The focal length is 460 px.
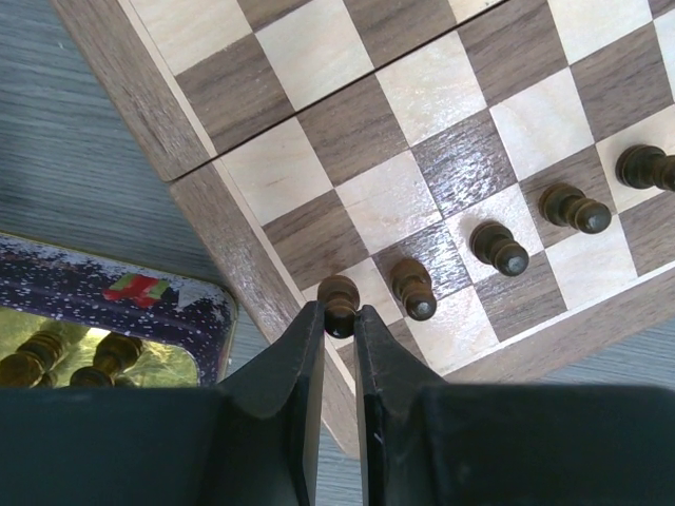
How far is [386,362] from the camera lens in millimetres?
92

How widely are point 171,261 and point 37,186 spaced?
6.1 centimetres

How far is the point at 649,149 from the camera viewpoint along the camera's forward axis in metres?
0.157

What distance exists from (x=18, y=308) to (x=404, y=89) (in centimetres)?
14.6

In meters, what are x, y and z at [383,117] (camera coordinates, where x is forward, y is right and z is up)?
(0.159, 0.016, 0.047)

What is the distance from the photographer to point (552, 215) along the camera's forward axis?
0.536 feet

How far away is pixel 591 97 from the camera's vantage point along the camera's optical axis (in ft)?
0.521

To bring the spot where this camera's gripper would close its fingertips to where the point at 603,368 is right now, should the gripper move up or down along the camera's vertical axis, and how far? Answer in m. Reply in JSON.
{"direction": "down", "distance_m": 0.037}

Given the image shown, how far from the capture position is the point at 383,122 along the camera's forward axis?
0.160 m

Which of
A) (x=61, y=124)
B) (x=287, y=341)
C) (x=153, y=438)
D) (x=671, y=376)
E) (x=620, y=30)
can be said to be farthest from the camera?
(x=671, y=376)

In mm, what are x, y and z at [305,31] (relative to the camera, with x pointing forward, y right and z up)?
(151, -11, 73)

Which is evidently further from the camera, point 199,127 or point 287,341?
point 199,127

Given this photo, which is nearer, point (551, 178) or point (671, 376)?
point (551, 178)

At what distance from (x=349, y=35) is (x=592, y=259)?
0.125 meters

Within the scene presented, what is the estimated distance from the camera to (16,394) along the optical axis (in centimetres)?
3.4

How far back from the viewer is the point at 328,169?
0.538 ft

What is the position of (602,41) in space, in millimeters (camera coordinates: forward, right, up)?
(153, 91, 72)

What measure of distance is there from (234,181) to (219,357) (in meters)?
0.065

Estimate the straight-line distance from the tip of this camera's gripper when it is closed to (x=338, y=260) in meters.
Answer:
0.030

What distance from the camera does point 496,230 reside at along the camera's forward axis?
164 mm

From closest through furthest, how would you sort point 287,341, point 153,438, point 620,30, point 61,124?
point 153,438, point 287,341, point 620,30, point 61,124

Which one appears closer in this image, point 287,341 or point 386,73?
point 287,341

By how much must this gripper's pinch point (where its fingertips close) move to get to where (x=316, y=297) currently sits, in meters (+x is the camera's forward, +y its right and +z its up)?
(0.029, -0.008, 0.002)

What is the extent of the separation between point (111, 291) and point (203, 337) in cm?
4.0

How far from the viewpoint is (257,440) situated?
0.046m

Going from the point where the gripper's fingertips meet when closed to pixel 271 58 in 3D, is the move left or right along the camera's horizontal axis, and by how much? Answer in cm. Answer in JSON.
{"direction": "left", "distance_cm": 2.2}

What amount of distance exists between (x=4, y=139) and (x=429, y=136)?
167mm
